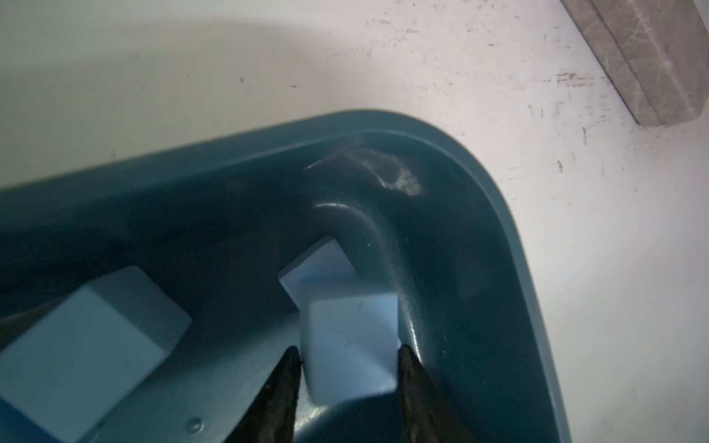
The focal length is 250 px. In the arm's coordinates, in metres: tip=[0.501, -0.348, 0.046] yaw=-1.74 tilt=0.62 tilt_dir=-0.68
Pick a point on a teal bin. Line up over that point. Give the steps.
Teal bin: pixel (212, 246)
Spot straight below the gripper: (350, 358)
Gap right in the image ≈ -0.052 m
Gap up in the image ≈ 0.040 m
Image right, in the arm's axes = (cos(yaw), sin(yaw)) = (cos(-1.74), sin(-1.74)) = (-0.168, -0.986)
Image up, in the arm's axes = (-sin(yaw), cos(yaw)) = (0.986, -0.168)
Move = gap right × image right + gap up × image up = -0.052 × (-0.168, -0.986) + 0.040 × (0.986, -0.168) = (0.048, 0.045) m
Target = tip + move = (0.501, -0.348) + (0.048, 0.045) = (0.549, -0.303) m
Length of the move = √(0.048² + 0.045²) = 0.066 m
Lined up before moving (within 0.02 m)? 0.066 ≥ 0.02, so no
